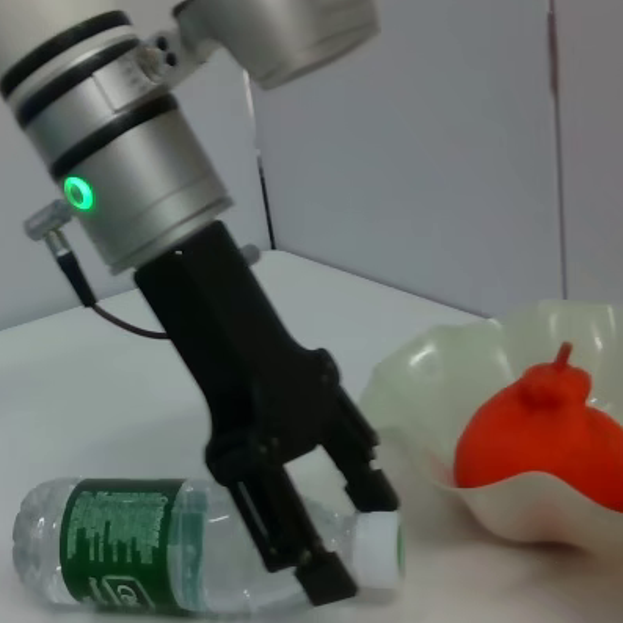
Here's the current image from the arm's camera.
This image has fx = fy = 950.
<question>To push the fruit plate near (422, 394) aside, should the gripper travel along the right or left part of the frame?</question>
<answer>Right.</answer>
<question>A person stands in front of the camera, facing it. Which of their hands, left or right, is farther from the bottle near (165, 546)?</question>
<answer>Left.</answer>
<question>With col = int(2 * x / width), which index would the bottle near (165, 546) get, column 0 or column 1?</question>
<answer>Column 0.</answer>
